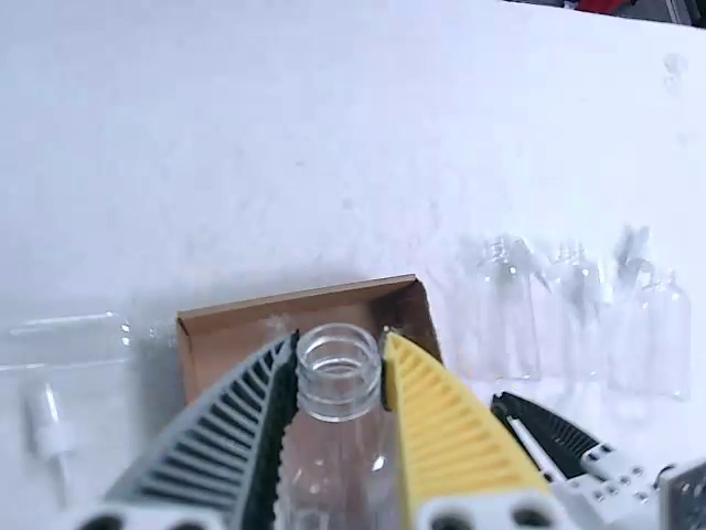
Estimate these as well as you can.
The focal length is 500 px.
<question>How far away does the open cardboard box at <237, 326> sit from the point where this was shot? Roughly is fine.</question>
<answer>Close to 35 centimetres.</answer>
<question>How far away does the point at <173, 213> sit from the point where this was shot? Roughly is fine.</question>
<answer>Close to 37 centimetres.</answer>
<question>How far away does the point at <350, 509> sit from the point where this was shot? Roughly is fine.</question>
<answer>Close to 33 centimetres.</answer>
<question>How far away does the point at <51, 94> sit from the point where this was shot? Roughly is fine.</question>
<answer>Close to 37 centimetres.</answer>
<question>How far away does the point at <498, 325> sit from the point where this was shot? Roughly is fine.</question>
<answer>Close to 41 centimetres.</answer>
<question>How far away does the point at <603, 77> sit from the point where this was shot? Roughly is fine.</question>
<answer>Close to 54 centimetres.</answer>
